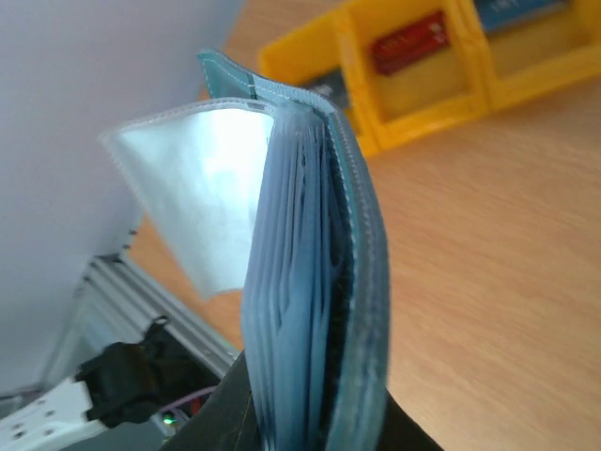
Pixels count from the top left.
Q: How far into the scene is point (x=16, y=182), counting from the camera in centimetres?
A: 55.6 cm.
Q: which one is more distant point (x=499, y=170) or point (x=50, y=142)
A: Point (x=50, y=142).
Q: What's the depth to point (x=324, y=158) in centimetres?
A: 7.7 cm.
